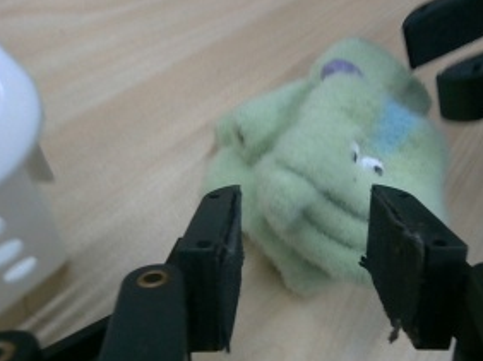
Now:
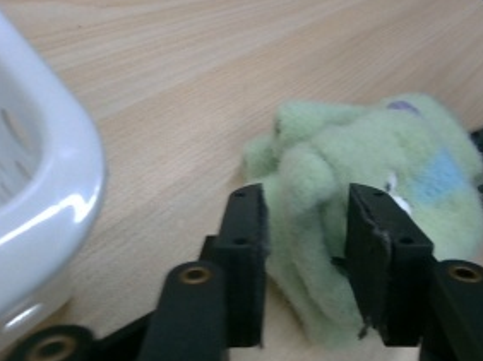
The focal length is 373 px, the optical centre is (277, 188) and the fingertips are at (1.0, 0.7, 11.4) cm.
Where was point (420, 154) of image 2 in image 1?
[369, 115]
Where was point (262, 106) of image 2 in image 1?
[235, 86]
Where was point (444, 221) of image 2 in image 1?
[412, 160]
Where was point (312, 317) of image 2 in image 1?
[288, 263]
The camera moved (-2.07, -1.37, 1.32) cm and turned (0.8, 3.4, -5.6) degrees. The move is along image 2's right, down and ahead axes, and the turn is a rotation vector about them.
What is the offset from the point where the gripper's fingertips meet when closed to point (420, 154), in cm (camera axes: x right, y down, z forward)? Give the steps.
In image 1: (369, 115)
Lens distortion: small
Corrected for the turn = (369, 115) rotated by (-0.8, -3.4, 5.6) degrees = (352, 129)
Parallax in x = 352 - 420 = -68 px
Pixels from centre = 352 - 277 = 75 px
Depth = (focal length * move right - pixels from centre * move ahead) / parallax = (373 * (-2.07) - 75 * 1.32) / (-68) = (-772.11 - 99) / (-68) = -871.11 / (-68) = 12.8 cm
Right of the camera = (x - centre x) * depth / focal length = (420 - 277) * 12.8 / 373 = 4.9 cm
Down from the camera = (y - centre y) * depth / focal length = (154 - 188) * 12.8 / 373 = -1.2 cm
From the fingertips = (right, down, depth) - fingertips = (4.9, -1.2, 12.8) - (1.0, 0.7, 11.4) = (3.9, -1.9, 1.4) cm
Would closing now pinch that exact spot? no
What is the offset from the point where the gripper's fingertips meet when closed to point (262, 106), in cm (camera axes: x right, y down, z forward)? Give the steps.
In image 1: (235, 86)
Lens distortion: small
Corrected for the turn = (235, 86) rotated by (-0.8, -3.4, 5.6) degrees = (223, 86)
Parallax in x = 223 - 262 = -39 px
Pixels from centre = 223 - 277 = -54 px
Depth = (focal length * move right - pixels from centre * move ahead) / parallax = (373 * (-2.07) - (-54) * 1.32) / (-39) = (-772.11 - (-71.28)) / (-39) = -700.83 / (-39) = 18.0 cm
Right of the camera = (x - centre x) * depth / focal length = (262 - 277) * 18.0 / 373 = -0.7 cm
Down from the camera = (y - centre y) * depth / focal length = (106 - 188) * 18.0 / 373 = -4.0 cm
From the fingertips = (right, down, depth) - fingertips = (-0.7, -4.0, 18.0) - (1.0, 0.7, 11.4) = (-1.7, -4.7, 6.6) cm
Would closing now pinch that exact spot? no
